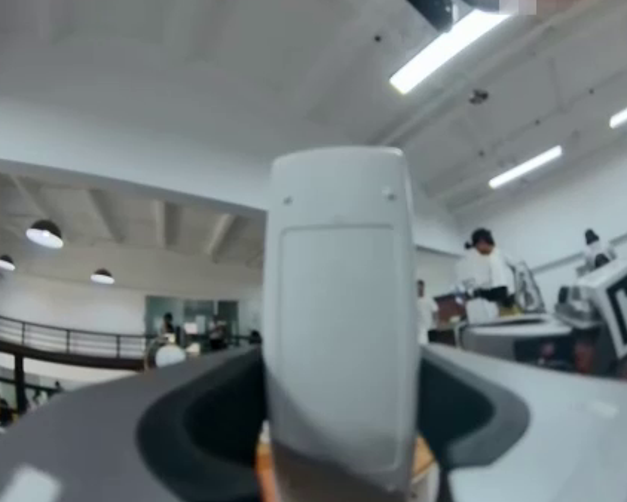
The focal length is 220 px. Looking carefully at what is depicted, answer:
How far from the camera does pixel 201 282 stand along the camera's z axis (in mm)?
5928

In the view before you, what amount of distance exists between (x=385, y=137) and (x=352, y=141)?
47.0 centimetres

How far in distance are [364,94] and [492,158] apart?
249.8 cm

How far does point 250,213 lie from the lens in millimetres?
1881

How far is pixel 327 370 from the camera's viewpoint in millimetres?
75

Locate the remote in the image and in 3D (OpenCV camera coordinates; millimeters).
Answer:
(338,331), at (8, 29, 76)

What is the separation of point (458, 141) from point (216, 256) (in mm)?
6237

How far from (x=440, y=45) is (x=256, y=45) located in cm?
172.0

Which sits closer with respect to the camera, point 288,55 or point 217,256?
point 288,55

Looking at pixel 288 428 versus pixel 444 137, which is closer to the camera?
pixel 288 428

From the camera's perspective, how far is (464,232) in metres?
4.089

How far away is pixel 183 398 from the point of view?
4.8 cm

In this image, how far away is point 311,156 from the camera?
86 millimetres

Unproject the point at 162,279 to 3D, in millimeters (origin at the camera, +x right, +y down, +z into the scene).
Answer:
(-3926, 783, 5331)

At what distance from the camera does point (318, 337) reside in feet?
0.252

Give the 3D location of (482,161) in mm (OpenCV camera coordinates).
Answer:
(2823, -1504, 2990)

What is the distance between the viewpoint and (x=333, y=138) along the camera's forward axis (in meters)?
2.680

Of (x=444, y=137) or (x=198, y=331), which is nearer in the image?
(x=444, y=137)
